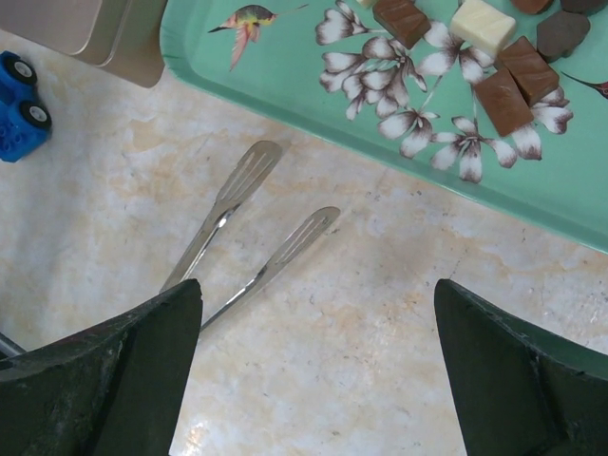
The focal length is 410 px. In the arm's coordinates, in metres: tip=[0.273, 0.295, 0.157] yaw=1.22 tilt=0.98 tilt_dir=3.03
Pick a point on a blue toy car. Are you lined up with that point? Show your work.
Blue toy car: pixel (7, 105)
Spot straight below the gripper: (391, 273)
Gap right in the image ≈ -0.341 m
Gap up in the image ≈ 0.148 m
Image right, in the arm's axes = (cos(yaw), sin(yaw)) = (cos(1.22), sin(1.22)) = (0.344, 0.939)
Image up, in the arm's axes = (-sin(yaw), cos(yaw)) = (-0.939, 0.344)
Move = gap right · image right + gap up · image up = -0.341 · (0.344, 0.939) + 0.148 · (-0.939, 0.344) = (-0.256, -0.269) m
Goal = tip + move = (0.273, 0.295) + (-0.256, -0.269) = (0.017, 0.026) m
Length of the move = √((-0.256)² + (-0.269)²) = 0.371 m
Lined up (within 0.02 m)? 0.371 ≥ 0.02, so no
